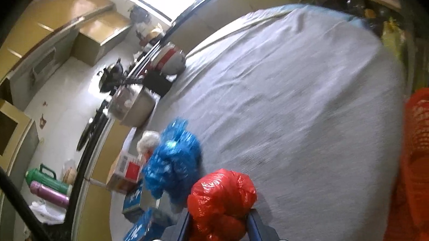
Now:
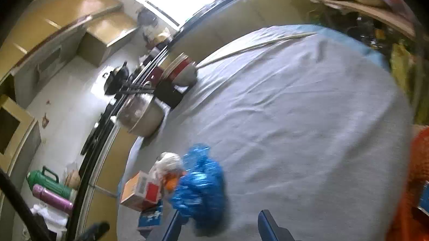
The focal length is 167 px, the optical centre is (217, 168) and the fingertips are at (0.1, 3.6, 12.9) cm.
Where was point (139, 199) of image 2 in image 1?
[120, 178]
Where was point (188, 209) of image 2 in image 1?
[156, 178]
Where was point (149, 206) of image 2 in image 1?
[131, 186]
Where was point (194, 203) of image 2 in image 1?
[162, 171]
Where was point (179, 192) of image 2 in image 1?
[150, 162]
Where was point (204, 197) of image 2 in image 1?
[173, 164]
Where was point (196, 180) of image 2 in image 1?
[166, 149]
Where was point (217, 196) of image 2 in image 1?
[188, 164]
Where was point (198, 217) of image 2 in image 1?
[168, 187]
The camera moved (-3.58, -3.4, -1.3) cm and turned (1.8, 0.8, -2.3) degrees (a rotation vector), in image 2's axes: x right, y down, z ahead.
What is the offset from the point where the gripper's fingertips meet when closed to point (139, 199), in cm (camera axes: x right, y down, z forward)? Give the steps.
In image 1: (120, 178)
Lens distortion: too large to triangulate
Estimated depth ≈ 25.5 cm
Right of the camera ≈ -13.0 cm
Down from the camera ≈ 5.2 cm
Offset = (right, down, depth) − fingertips = (-13.0, 5.2, 25.5) − (0.1, 3.6, 12.9) = (-13.1, 1.6, 12.6) cm
Would the fingertips close on that exact spot? no
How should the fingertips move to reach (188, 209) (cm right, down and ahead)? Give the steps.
In image 1: (156, 178)
Lens distortion: small
With the camera's turn undone = (156, 178) rotated by (-1.8, -0.8, 2.3) degrees = (153, 181)
Shift in x = 153 − 188 = -35 px
Pixels from centre = 153 − 217 = -64 px
Depth = (focal length × move right − pixels from centre × move ahead) / shift = (167 × (-3.58) − (-64) × (-1.3)) / (-35) = (-597.86 − 83.2) / (-35) = -681.06 / (-35) = 19.5 cm
Right of the camera ≈ -3.5 cm
Down from the camera ≈ 4.9 cm
Offset = (right, down, depth) − fingertips = (-3.5, 4.9, 19.5) − (0.1, 3.6, 12.9) = (-3.6, 1.3, 6.6) cm
Would the fingertips close on that exact spot? no
